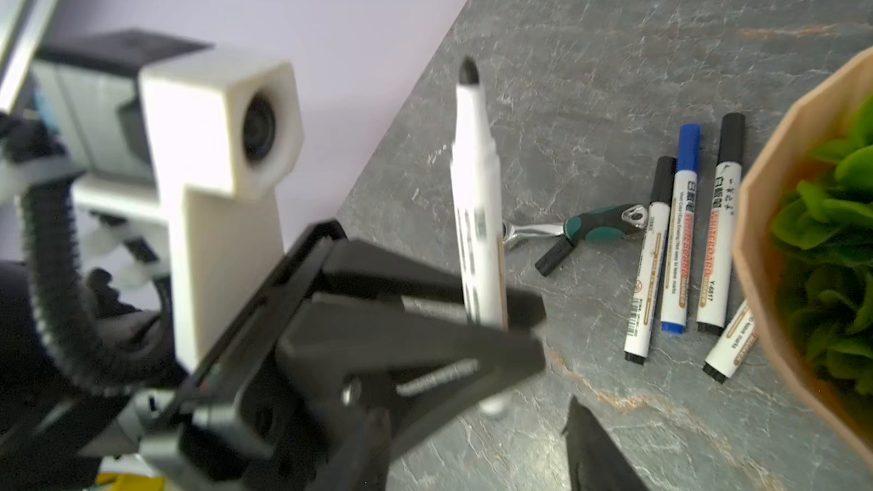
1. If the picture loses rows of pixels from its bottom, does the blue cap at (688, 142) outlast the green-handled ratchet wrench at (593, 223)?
yes
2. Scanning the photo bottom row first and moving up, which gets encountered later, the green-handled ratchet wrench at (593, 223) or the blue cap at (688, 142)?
the blue cap
